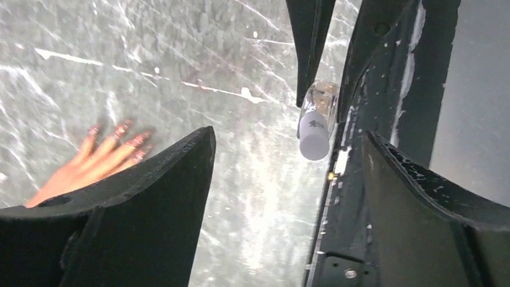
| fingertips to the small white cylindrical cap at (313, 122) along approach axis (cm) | 4 |
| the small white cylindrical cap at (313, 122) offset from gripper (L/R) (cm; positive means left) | -1 |
